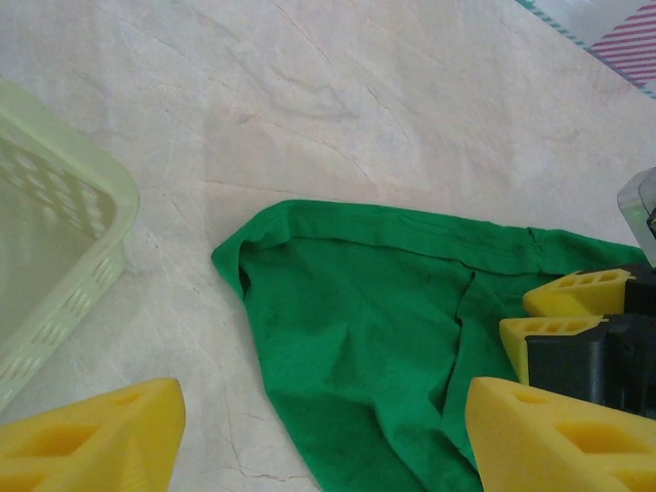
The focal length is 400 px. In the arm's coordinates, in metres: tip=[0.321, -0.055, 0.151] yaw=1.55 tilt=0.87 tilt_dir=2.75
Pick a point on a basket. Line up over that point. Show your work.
Basket: pixel (51, 246)
Where the gripper would land: (224, 395)
Gap right in the image: about -0.087 m
Gap up in the image: about 0.068 m
Image right, in the arm's axes = (cos(yaw), sin(yaw)) = (cos(1.55), sin(1.55)) = (0.021, 1.000)
Image up, in the arm's axes = (-sin(yaw), cos(yaw)) = (-1.000, 0.021)
Move = gap right * image right + gap up * image up = -0.087 * (0.021, 1.000) + 0.068 * (-1.000, 0.021) = (-0.070, -0.086) m
New position = tip + move = (0.321, -0.055) + (-0.070, -0.086) = (0.251, -0.141) m
Length of the move = sqrt((-0.070)^2 + (-0.086)^2) = 0.111 m
Lined up before the move (within 0.02 m)? 0.111 >= 0.02, so no
